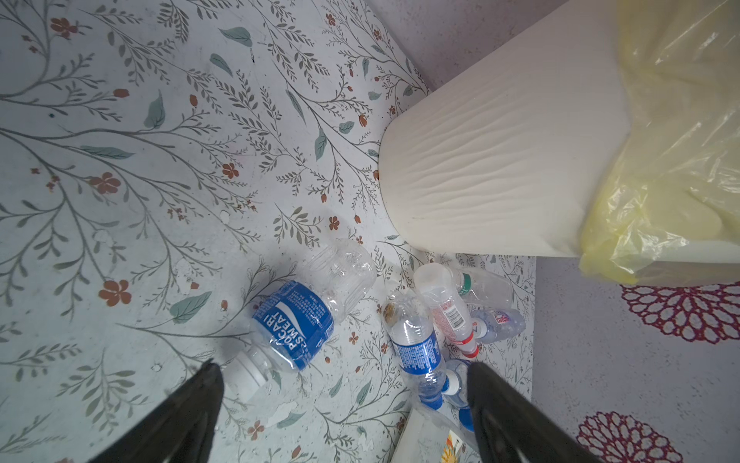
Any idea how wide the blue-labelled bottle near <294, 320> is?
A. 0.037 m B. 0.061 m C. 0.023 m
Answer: B
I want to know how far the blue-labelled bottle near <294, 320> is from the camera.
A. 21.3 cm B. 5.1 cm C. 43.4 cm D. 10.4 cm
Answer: A
